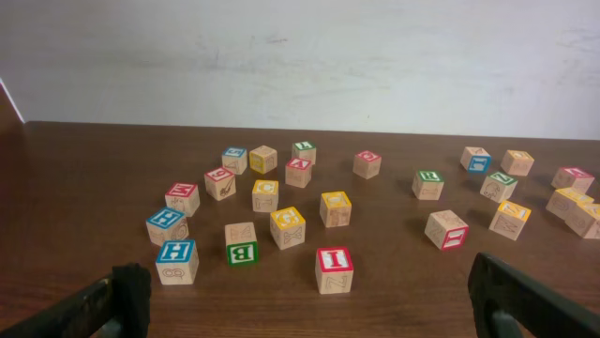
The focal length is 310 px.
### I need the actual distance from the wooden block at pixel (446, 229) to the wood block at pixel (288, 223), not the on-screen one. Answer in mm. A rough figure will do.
173

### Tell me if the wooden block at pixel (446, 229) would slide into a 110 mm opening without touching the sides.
Yes

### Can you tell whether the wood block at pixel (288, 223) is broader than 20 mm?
Yes

